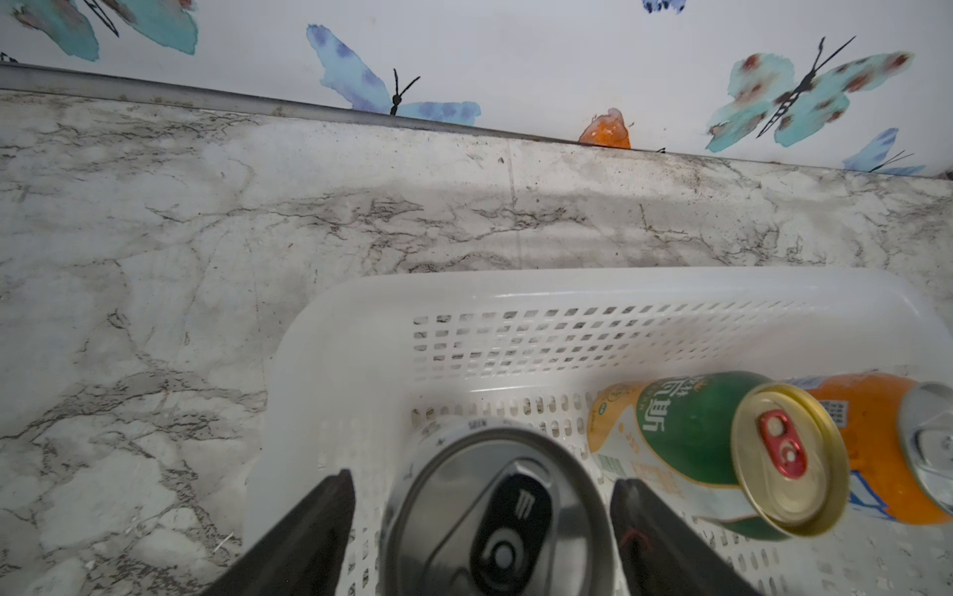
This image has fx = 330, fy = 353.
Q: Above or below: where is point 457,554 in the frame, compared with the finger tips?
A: below
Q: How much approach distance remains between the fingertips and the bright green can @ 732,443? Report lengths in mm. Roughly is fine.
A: about 29 millimeters
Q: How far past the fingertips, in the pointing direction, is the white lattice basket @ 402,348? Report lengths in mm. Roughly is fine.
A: about 71 millimeters
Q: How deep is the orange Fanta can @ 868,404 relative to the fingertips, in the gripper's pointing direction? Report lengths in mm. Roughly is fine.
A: about 55 millimeters
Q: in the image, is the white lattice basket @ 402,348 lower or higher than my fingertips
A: higher
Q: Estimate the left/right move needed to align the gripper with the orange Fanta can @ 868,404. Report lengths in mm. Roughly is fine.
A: 179 millimeters to the right
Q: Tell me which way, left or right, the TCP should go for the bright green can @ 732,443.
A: right
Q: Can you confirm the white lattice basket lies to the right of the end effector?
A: no
